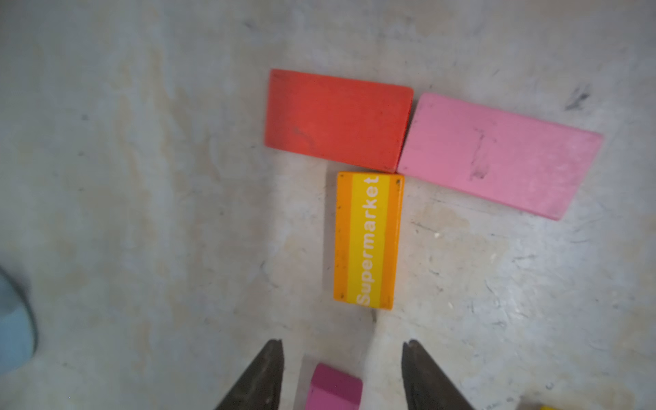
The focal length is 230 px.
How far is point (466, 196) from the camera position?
9.7 cm

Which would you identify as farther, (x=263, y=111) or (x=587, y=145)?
(x=263, y=111)

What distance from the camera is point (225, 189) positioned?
0.403 feet

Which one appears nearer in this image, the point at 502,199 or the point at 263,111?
the point at 502,199

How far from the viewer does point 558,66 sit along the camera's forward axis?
0.081 metres

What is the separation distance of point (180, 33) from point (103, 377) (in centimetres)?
24.4

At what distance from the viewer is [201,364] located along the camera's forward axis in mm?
154

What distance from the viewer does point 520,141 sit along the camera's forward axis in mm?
77

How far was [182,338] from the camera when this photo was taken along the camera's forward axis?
15.4cm

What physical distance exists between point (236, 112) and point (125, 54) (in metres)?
0.070

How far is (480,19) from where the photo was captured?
0.275 feet

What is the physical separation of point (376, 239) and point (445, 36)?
0.254 ft

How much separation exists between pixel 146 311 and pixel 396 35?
0.211 metres

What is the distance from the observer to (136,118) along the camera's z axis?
0.127m

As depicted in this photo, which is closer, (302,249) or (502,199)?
(502,199)

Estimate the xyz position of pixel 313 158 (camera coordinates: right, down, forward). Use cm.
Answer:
(-1.0, -2.5, 10.9)

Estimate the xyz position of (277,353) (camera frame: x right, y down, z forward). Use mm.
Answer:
(-21, 49, 86)

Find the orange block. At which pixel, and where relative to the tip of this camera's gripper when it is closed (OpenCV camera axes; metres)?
(368, 241), offset (0.014, -0.040, -0.002)
